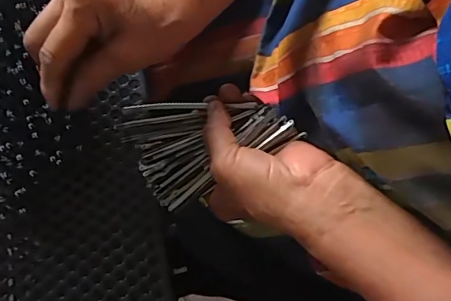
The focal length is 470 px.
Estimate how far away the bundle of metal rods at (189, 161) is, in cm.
35.5
